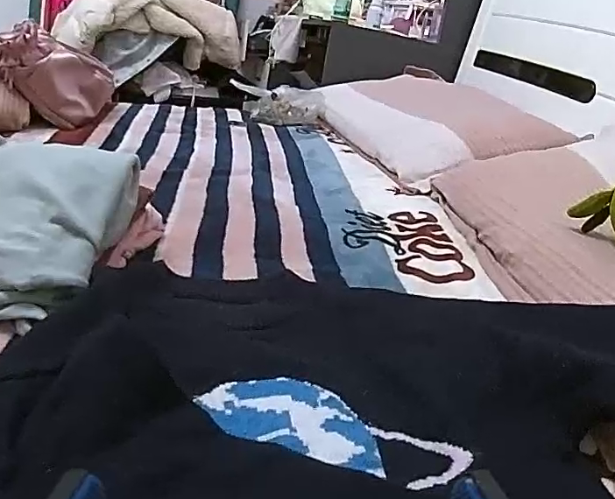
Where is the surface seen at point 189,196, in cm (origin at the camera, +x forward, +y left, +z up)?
(73.9, 16.3, 7.6)

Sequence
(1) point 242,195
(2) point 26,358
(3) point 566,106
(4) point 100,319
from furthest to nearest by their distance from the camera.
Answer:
(3) point 566,106
(1) point 242,195
(4) point 100,319
(2) point 26,358

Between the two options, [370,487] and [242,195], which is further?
[242,195]

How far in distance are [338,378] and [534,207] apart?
435mm

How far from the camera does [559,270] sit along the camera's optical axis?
1.751 feet

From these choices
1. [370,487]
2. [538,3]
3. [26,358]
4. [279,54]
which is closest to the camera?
[370,487]

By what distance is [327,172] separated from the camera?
0.934 m

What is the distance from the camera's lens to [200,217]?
26.51 inches

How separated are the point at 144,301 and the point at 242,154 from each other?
589mm

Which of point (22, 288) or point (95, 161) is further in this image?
point (95, 161)

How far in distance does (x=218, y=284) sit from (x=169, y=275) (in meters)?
0.050

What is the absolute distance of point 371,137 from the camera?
3.513ft

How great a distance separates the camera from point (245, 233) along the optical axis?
0.643 metres

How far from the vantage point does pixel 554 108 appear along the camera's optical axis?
1.094 m

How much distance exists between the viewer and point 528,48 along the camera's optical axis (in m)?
1.213

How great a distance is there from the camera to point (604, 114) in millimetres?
940

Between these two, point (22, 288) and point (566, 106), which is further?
point (566, 106)

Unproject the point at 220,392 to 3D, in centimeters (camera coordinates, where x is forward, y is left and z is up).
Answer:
(33.9, 5.7, -9.3)

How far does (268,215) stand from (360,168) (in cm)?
34.3

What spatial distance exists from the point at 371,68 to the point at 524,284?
1.123m

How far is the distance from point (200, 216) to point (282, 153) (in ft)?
1.263

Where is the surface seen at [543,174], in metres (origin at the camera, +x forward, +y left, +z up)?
(0.753, -0.354, 0.122)

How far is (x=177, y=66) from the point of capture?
6.134ft
